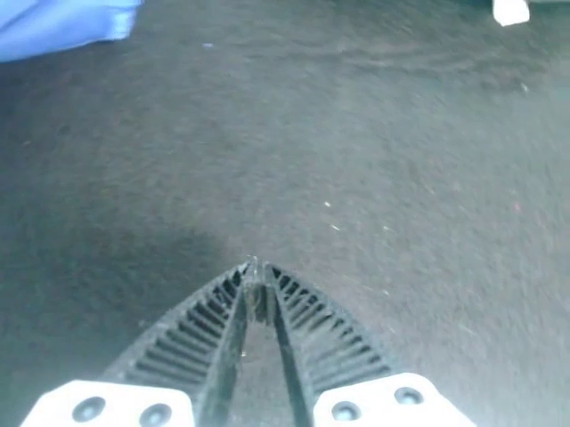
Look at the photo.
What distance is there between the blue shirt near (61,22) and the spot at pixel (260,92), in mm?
78
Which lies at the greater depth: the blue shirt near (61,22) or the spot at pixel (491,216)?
spot at pixel (491,216)
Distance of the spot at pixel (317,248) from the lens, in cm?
15.6
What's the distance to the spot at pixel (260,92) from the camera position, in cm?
16.5
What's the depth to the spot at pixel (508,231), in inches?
7.0
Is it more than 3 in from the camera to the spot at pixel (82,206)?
yes
